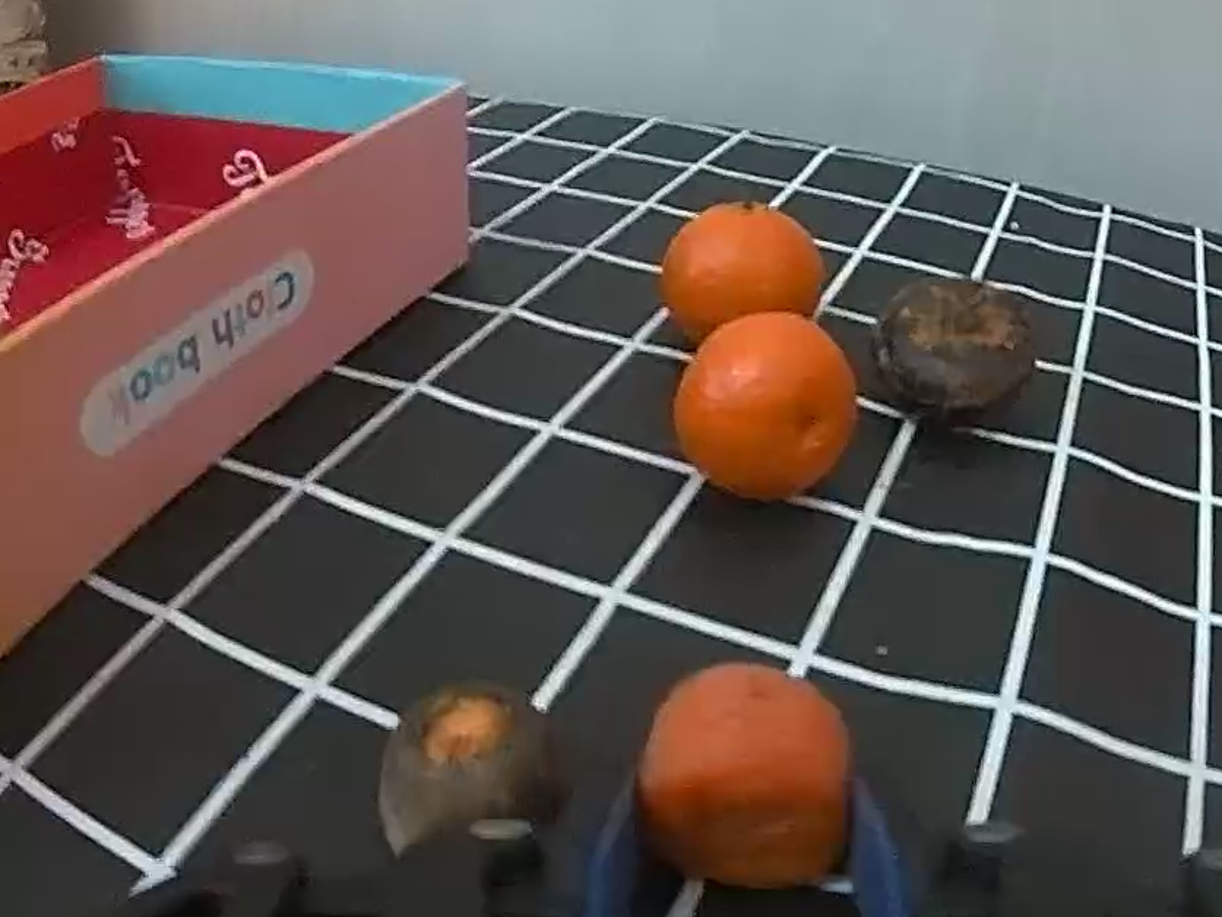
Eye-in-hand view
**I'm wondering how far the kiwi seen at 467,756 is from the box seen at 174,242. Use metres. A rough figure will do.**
Around 0.14 m.

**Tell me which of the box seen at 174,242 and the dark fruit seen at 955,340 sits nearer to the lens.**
The box is closer.

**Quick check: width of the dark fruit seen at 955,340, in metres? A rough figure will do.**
Looks like 0.04 m.

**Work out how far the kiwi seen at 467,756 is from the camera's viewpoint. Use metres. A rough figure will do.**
0.14 m.

